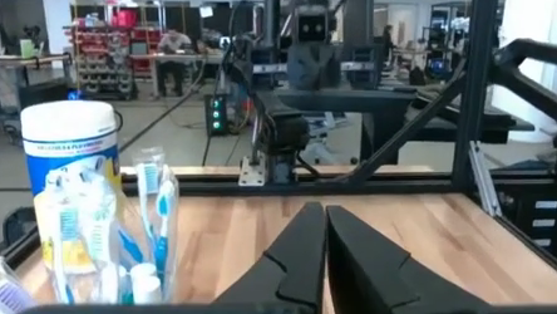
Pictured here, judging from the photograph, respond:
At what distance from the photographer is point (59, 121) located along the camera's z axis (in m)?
0.307

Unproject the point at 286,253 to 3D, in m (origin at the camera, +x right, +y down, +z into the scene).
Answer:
(0.002, 0.018, 0.076)

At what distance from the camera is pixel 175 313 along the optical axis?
35 millimetres

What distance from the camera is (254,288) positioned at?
63 millimetres

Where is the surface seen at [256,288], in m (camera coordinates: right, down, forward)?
(-0.003, 0.020, 0.063)

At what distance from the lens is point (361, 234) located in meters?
0.086

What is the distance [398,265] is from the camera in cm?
7.1

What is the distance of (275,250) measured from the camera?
0.255ft

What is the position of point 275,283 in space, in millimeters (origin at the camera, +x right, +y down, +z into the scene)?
(0, 20, 65)

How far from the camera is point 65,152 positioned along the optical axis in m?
0.309

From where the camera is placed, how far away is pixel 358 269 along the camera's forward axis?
7.3 cm

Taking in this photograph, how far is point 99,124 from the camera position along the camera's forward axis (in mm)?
323
